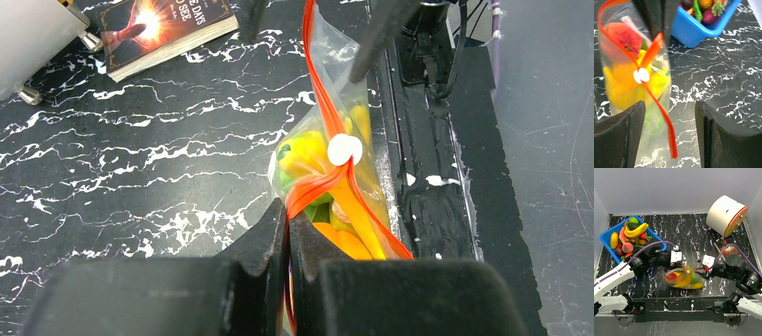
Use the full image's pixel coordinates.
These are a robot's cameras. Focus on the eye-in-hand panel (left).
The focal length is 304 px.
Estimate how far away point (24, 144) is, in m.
0.454
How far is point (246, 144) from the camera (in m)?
0.406
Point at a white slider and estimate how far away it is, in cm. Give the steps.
Location: (344, 150)
Endpoints: (343, 133), (346, 162)
Apparent span = sqrt((346 - 343)^2 + (162 - 133)^2) = 29 px
Physical span ≈ 1.6 cm
Depth = focal length * physical span / apparent span = 304 * 1.6 / 29 = 16.8 cm
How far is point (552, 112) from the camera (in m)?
0.364
